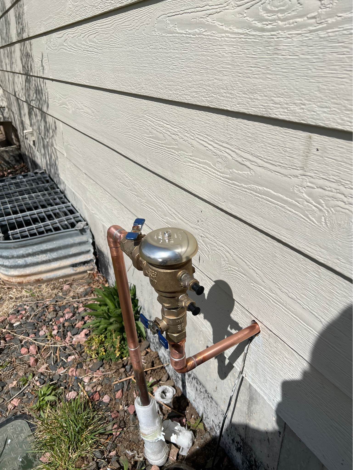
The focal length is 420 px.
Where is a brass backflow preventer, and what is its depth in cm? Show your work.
Location: (170, 286)
Opposite edges: (136, 220), (208, 358)
Size in pixels = sqrt((208 - 136)^2 + (358 - 220)^2) = 156 px
Actual size: about 25.8 cm
Distance = focal length * actual size / size in pixels = 420 * 25.8 / 156 = 69.5 cm
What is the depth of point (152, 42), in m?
0.817
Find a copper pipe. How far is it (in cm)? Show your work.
Location: (126, 309)
Opposite edges: (112, 225), (145, 405)
Size in pixels = sqrt((145 - 112)^2 + (405 - 225)^2) = 183 px
Actual size: about 38.7 cm
Distance = focal length * actual size / size in pixels = 420 * 38.7 / 183 = 88.8 cm
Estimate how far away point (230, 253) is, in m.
0.787
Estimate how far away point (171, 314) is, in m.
0.713
